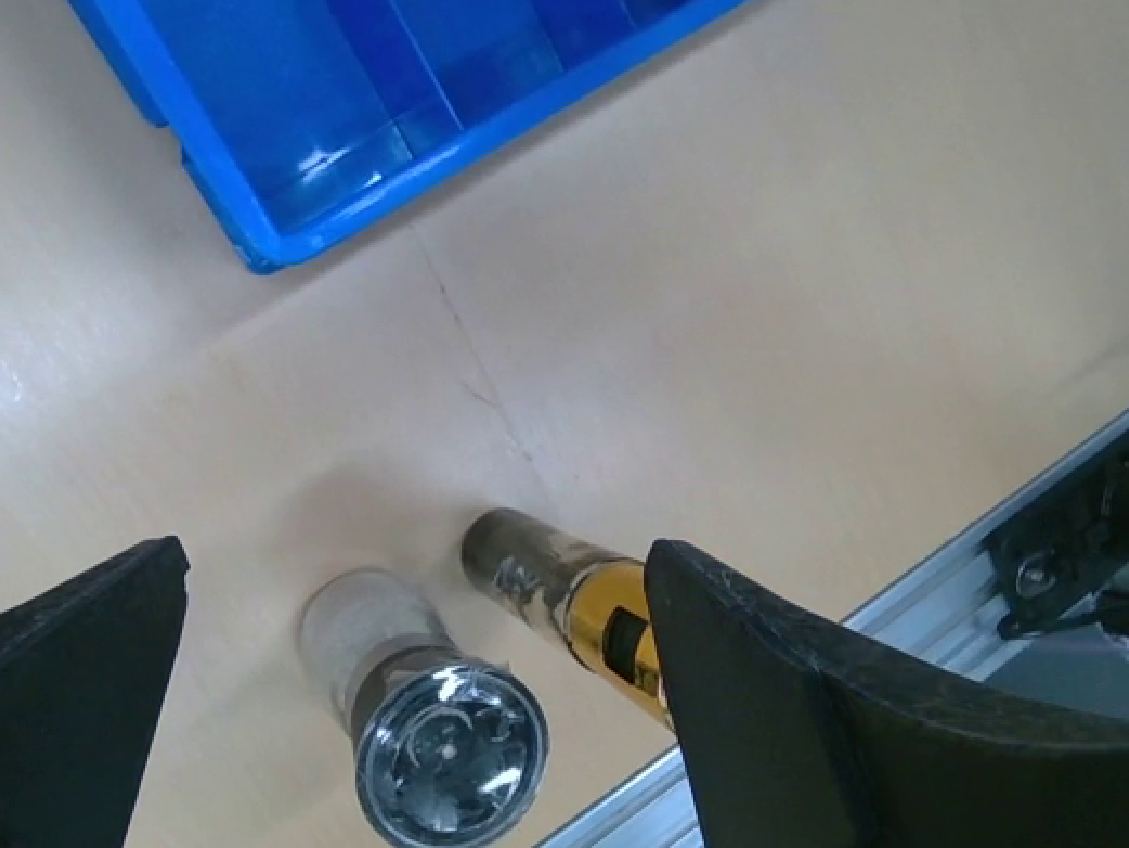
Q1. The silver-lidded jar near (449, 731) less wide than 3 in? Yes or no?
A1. Yes

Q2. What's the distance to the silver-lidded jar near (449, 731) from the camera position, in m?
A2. Around 0.258 m

